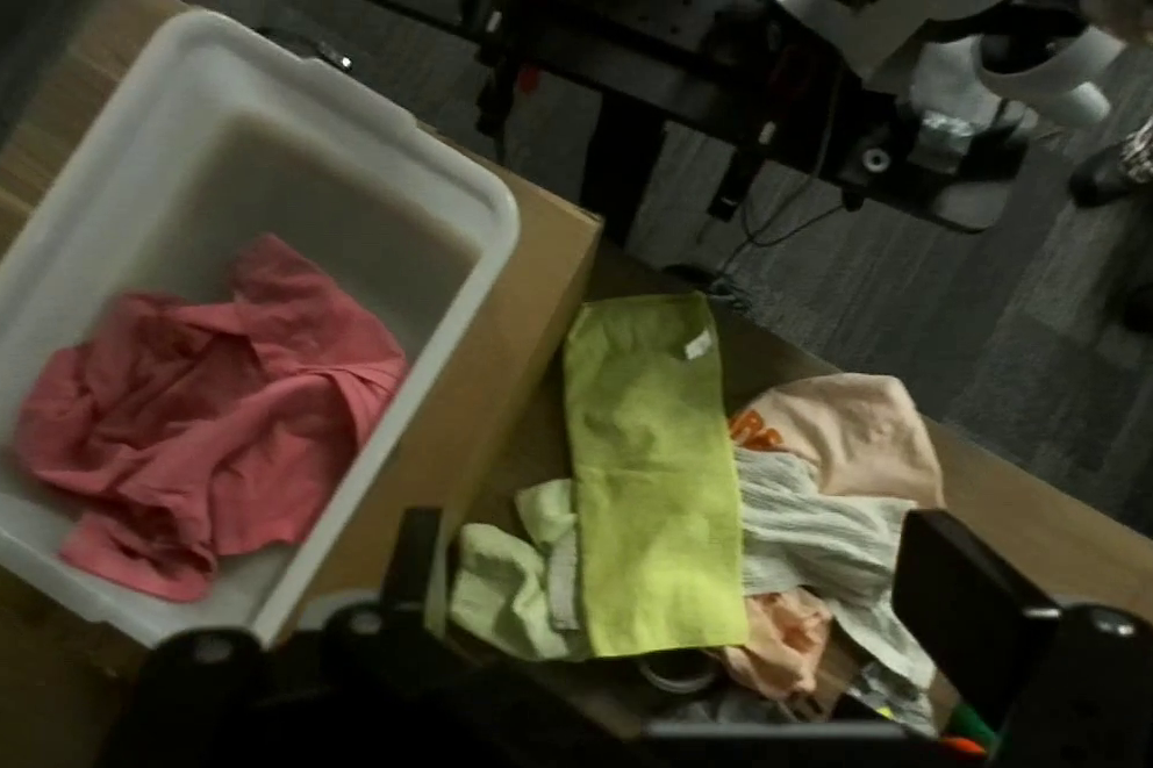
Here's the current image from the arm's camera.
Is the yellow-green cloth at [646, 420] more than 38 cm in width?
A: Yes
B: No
B

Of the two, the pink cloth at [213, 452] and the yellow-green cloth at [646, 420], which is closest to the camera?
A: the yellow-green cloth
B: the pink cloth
B

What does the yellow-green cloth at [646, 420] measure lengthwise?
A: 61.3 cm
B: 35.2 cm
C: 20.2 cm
B

